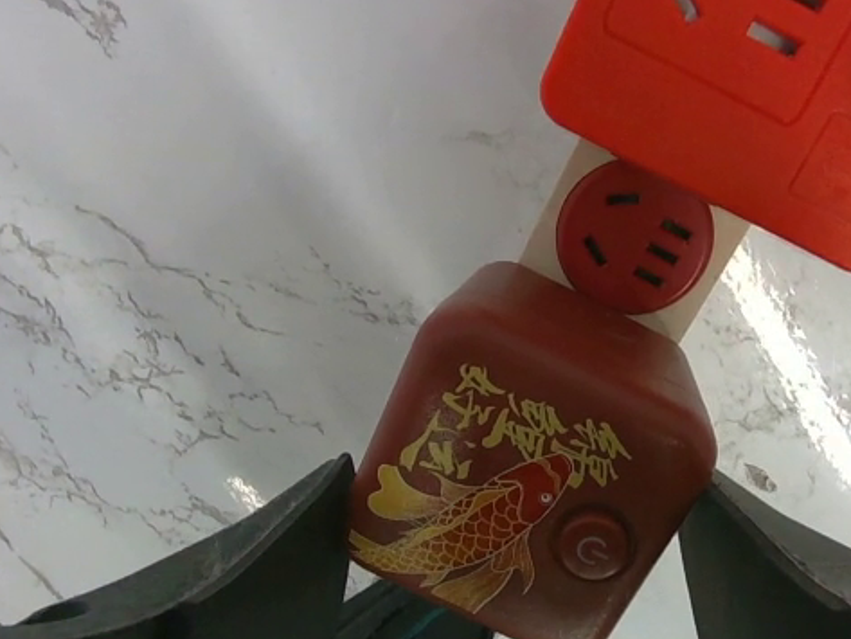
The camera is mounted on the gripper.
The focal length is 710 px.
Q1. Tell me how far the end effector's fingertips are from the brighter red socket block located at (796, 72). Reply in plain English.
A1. The distance separating the brighter red socket block located at (796, 72) from the fingertips is 0.091 m.

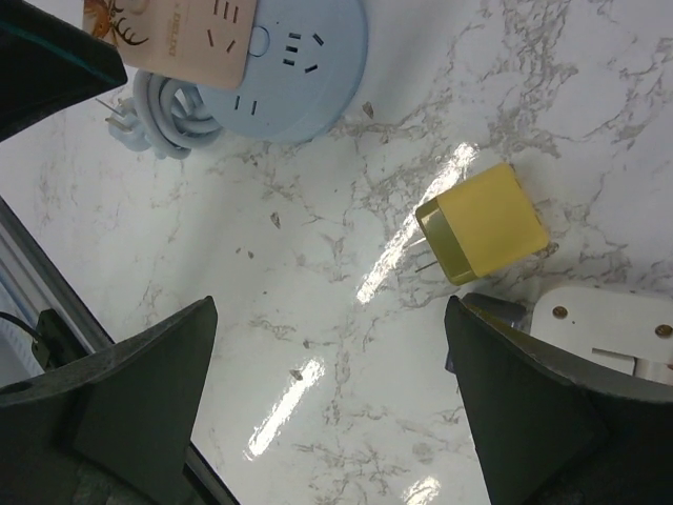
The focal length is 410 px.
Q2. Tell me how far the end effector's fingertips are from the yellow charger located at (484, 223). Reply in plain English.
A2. The distance separating the yellow charger located at (484, 223) from the fingertips is 0.078 m.

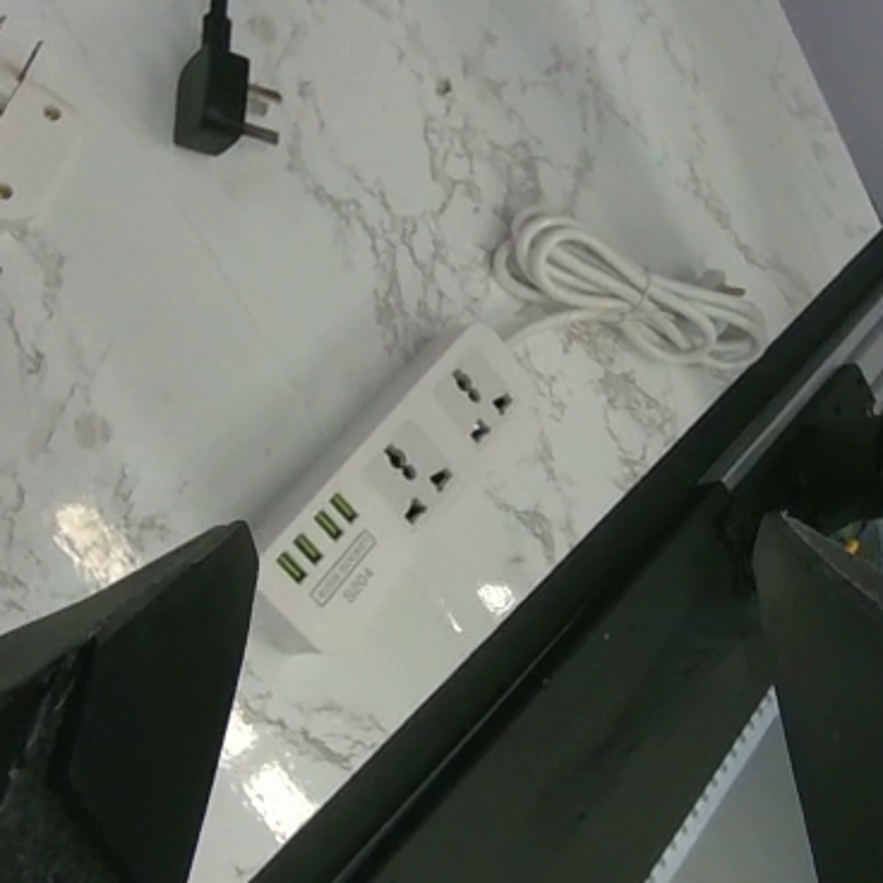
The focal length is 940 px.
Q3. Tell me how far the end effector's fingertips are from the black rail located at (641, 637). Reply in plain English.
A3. The distance separating the black rail located at (641, 637) from the fingertips is 0.358 m.

